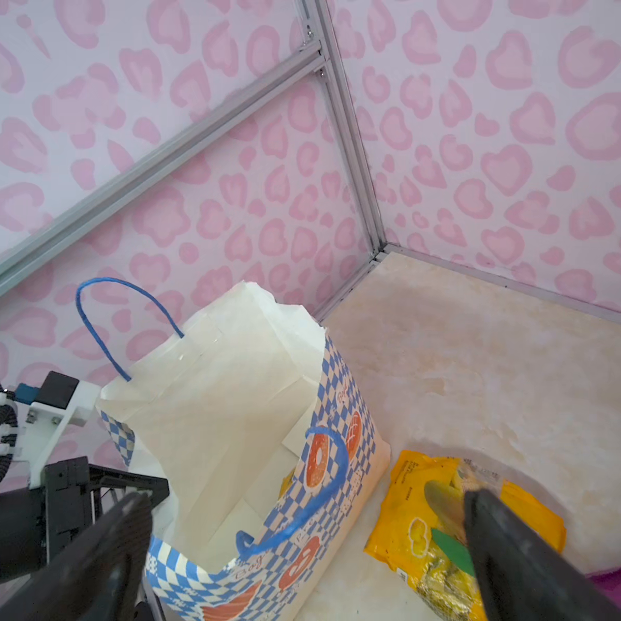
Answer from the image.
> Which direction, right or left, would a robot push the yellow mango packet to get it to the checkered paper bag at pixel (x=240, y=402)?
left
> If the gripper were moved 28 inches forward, would its fingertips stop short of the checkered paper bag at pixel (x=240, y=402)?
no
